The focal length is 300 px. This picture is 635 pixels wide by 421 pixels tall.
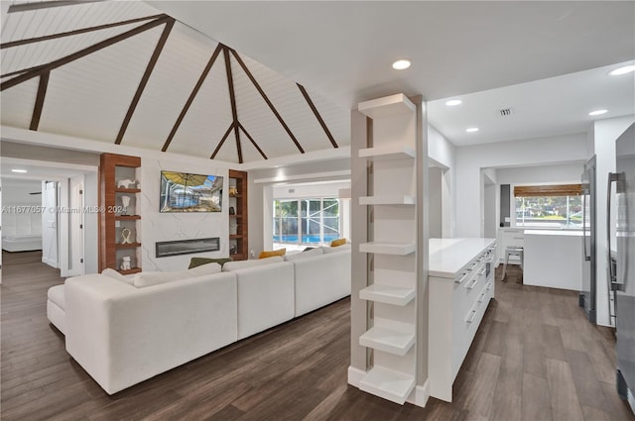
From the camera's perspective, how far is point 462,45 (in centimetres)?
155

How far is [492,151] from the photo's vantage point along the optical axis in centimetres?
491

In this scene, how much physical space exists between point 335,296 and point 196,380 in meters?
2.37

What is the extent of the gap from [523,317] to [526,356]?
3.92 ft

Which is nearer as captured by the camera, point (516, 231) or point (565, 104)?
point (565, 104)

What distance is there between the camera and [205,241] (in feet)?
21.7

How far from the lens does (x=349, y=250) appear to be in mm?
4742

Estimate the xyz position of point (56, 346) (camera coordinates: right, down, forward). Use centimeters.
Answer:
(-265, 138, 300)

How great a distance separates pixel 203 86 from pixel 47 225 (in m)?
6.79

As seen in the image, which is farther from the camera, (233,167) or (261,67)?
(233,167)

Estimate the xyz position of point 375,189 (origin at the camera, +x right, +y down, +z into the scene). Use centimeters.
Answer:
(47, -17, 238)

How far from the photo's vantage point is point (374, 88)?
2111 mm

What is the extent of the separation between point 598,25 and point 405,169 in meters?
1.22

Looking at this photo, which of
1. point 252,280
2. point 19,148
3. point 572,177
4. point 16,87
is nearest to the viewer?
point 252,280

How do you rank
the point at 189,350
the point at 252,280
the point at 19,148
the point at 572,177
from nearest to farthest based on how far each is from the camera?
1. the point at 189,350
2. the point at 252,280
3. the point at 19,148
4. the point at 572,177

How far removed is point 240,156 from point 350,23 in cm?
621

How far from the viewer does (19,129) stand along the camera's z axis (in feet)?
14.0

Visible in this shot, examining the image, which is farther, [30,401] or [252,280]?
[252,280]

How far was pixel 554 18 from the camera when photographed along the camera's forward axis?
1319 mm

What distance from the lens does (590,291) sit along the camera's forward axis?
369 cm

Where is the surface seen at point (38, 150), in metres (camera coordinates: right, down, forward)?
(-4.49, -0.97, 4.76)

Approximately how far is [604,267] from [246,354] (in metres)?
4.28

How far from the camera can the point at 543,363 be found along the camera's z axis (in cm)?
268
